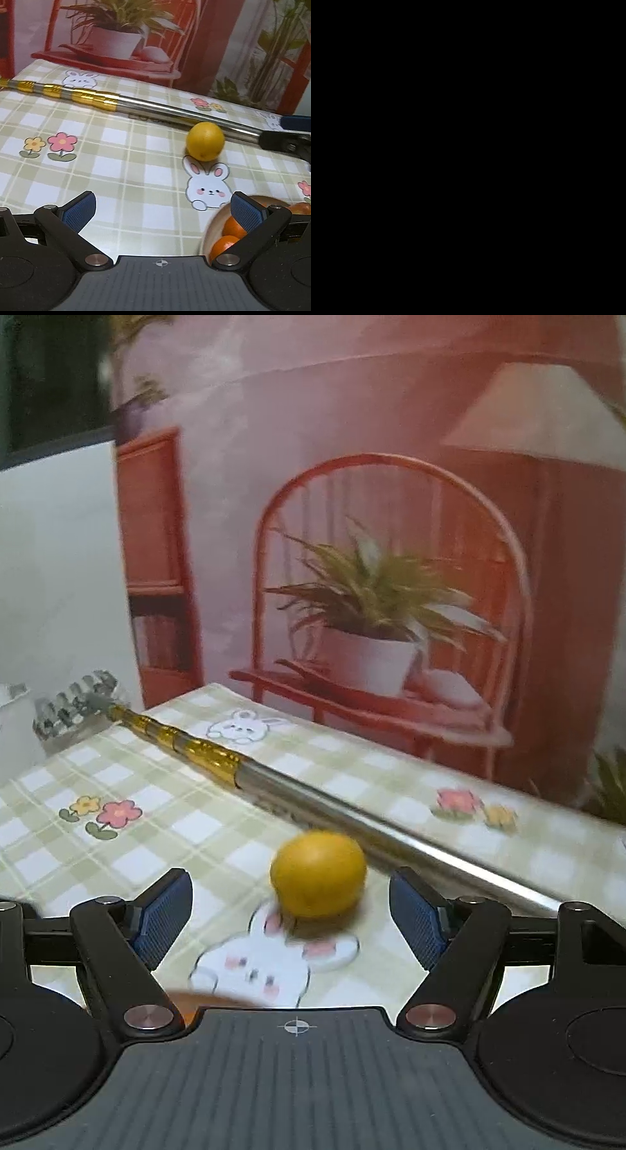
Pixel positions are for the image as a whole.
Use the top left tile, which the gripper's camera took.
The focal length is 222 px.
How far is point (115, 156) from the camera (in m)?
0.278
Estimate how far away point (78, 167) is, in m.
0.248
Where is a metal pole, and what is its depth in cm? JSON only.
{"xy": [151, 108], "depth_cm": 34.8}
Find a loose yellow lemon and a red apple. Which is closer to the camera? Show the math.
Loose yellow lemon: pixel (205, 141), depth ≈ 28.9 cm
Red apple: pixel (301, 208), depth ≈ 20.9 cm
Depths: 20.9 < 28.9
Answer: red apple
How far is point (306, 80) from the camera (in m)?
0.677
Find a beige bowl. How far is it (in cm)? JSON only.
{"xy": [206, 233], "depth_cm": 19.7}
